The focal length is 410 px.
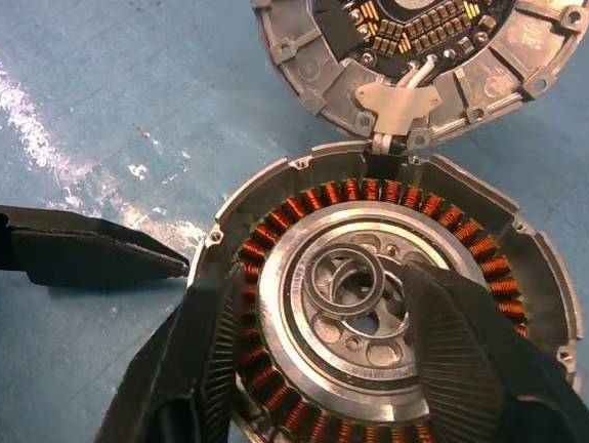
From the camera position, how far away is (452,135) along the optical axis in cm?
12.6

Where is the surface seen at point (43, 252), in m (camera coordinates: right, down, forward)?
(-0.076, 0.009, 0.119)

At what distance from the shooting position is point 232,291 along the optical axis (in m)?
0.094

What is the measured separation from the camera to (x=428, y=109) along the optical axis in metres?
0.121

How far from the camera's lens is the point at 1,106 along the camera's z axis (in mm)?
183

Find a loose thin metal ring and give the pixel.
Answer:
(349, 281)

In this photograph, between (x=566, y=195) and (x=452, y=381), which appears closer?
(x=452, y=381)

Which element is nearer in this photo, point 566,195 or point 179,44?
point 566,195

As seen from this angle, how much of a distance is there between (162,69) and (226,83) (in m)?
0.034

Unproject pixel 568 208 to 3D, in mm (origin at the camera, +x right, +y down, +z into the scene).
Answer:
(100, -5, 151)

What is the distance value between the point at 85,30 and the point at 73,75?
3.3 cm

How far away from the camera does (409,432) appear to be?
9.7 cm

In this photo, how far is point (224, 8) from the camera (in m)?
0.210

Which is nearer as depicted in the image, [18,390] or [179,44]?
[18,390]

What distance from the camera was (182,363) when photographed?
0.065m

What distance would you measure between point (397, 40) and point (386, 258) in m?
0.066

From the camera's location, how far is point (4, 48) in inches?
7.94

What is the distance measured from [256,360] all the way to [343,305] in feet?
0.097
